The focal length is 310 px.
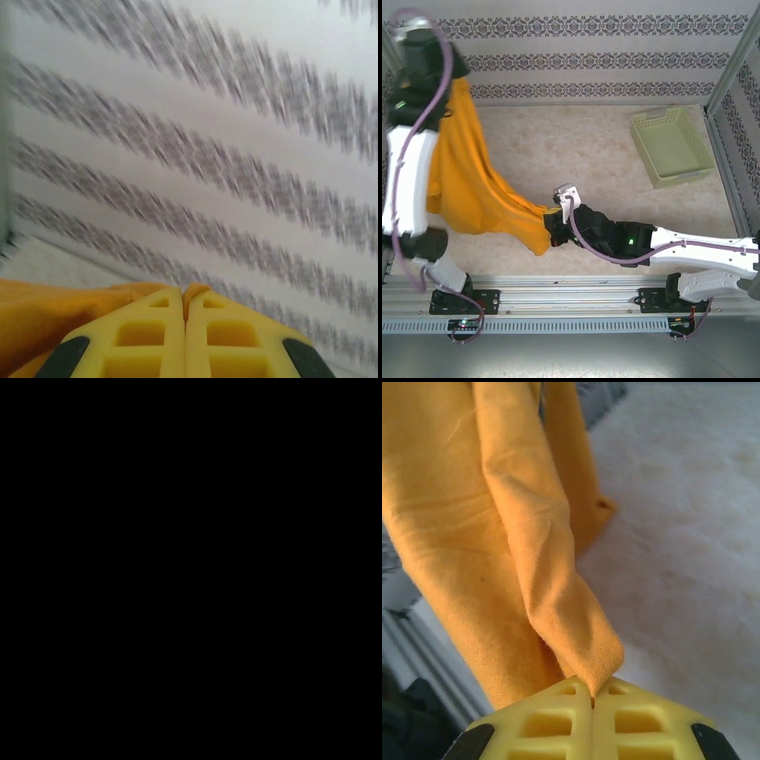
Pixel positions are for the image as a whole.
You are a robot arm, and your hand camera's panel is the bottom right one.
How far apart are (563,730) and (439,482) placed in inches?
4.49

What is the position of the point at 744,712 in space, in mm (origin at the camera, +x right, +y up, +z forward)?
(159, -130, 272)

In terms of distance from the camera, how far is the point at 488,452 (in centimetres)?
14.9

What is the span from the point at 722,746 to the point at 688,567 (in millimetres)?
353

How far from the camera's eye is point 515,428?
156 millimetres

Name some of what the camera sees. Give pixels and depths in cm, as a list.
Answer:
- pale speckled tabletop (731,540): 38.4 cm

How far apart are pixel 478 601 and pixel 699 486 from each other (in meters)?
0.432

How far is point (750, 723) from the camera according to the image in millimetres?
265

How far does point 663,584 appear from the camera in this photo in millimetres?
385

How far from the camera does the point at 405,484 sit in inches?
5.04

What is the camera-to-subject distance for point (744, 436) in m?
0.485

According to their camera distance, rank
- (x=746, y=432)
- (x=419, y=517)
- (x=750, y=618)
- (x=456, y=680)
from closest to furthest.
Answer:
(x=419, y=517), (x=750, y=618), (x=456, y=680), (x=746, y=432)

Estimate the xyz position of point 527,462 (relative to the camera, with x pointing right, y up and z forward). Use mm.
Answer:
(-21, 52, 150)

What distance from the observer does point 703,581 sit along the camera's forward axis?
0.365m

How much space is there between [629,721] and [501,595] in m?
0.076

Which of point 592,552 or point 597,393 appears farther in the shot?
point 597,393

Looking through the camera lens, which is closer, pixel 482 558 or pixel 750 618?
pixel 482 558

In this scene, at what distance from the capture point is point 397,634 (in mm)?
539
